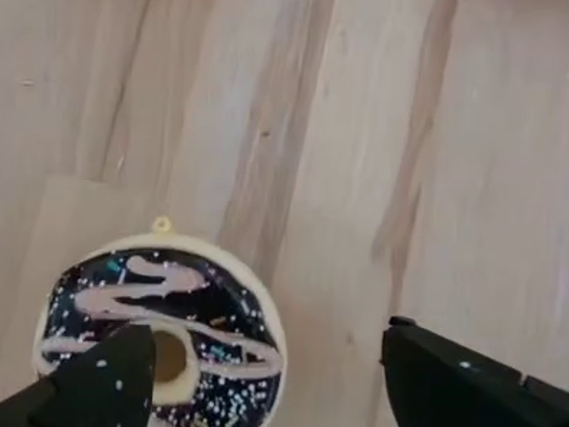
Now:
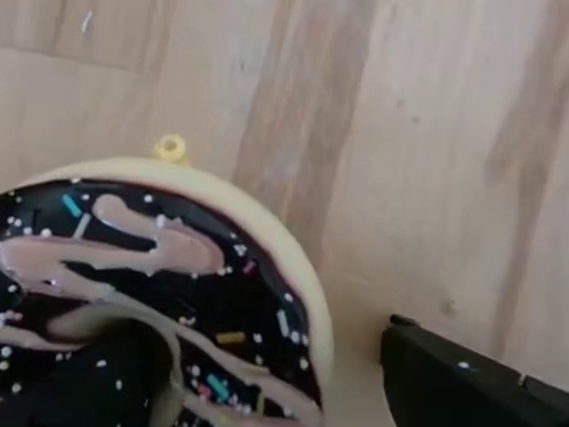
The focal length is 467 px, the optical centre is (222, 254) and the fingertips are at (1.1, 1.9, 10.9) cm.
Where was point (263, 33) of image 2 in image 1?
[231, 170]
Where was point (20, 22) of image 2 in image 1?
[79, 162]
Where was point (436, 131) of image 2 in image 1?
[340, 228]
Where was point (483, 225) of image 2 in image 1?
[370, 287]
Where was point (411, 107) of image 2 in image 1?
[324, 213]
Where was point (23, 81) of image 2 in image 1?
[81, 198]
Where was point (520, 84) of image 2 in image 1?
[389, 200]
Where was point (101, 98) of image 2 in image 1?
[130, 208]
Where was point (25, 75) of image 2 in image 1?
[82, 195]
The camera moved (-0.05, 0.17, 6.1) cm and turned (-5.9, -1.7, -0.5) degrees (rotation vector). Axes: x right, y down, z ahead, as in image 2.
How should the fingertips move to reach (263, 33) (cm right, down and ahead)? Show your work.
In image 1: (231, 170)
Lens distortion: small
With the camera's turn undone = (231, 170) rotated by (5.9, 1.7, 0.5) degrees = (246, 119)
Shift in y = 119 - 33 = 86 px
Pixels from centre = 119 - 254 = -135 px
Depth = (focal length * move down - pixels from centre * move ahead) / shift = (467 * 0.17 - (-135) * 6.1) / 86 = (79.39 - (-823.5)) / 86 = 902.89 / 86 = 10.5 cm
Right of the camera = (x - centre x) * depth / focal length = (263 - 222) * 10.5 / 467 = 0.9 cm
Down from the camera = (y - centre y) * depth / focal length = (33 - 254) * 10.5 / 467 = -5.0 cm
From the fingertips = (right, down, depth) - fingertips = (0.9, -5.0, 10.5) - (1.1, 1.9, 10.9) = (-0.2, -6.9, -0.4) cm
Between the fingers? no
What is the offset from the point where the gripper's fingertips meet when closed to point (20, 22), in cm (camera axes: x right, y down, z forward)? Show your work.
In image 1: (79, 162)
Lens distortion: small
With the camera's turn undone = (79, 162) rotated by (5.9, 1.7, 0.5) degrees = (92, 111)
Shift in y = 111 - 22 = 89 px
Pixels from centre = 111 - 254 = -143 px
Depth = (focal length * move down - pixels from centre * move ahead) / shift = (467 * 0.17 - (-143) * 6.1) / 89 = (79.39 - (-872.3)) / 89 = 951.69 / 89 = 10.7 cm
Right of the camera = (x - centre x) * depth / focal length = (20 - 222) * 10.7 / 467 = -4.6 cm
Down from the camera = (y - centre y) * depth / focal length = (22 - 254) * 10.7 / 467 = -5.3 cm
From the fingertips = (right, down, depth) - fingertips = (-4.6, -5.3, 10.7) - (1.1, 1.9, 10.9) = (-5.7, -7.2, -0.2) cm
Between the fingers? no
